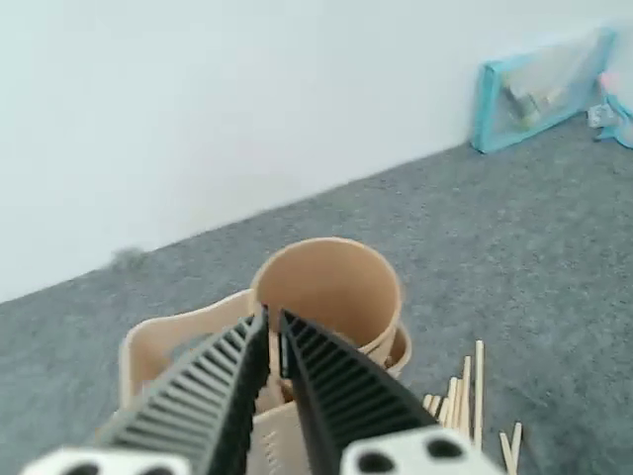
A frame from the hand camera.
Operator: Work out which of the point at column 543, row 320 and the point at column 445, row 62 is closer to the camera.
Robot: point at column 543, row 320
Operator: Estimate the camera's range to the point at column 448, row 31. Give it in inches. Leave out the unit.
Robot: 19.8
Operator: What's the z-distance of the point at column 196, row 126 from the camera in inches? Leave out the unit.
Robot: 17.7
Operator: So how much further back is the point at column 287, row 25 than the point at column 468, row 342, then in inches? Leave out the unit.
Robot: 2.7
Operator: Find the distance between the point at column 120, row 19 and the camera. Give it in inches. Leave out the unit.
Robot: 14.3
